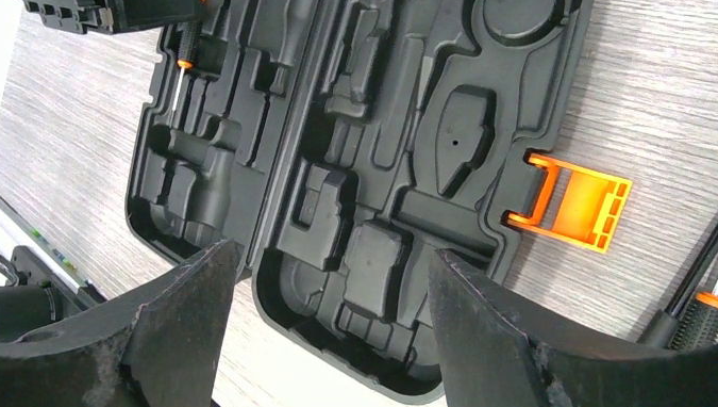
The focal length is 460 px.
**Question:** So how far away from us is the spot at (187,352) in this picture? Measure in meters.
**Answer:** Its depth is about 0.104 m.

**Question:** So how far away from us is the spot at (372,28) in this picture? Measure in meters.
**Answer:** Its depth is about 0.276 m.

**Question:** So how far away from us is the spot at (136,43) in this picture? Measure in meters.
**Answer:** Its depth is about 0.424 m.

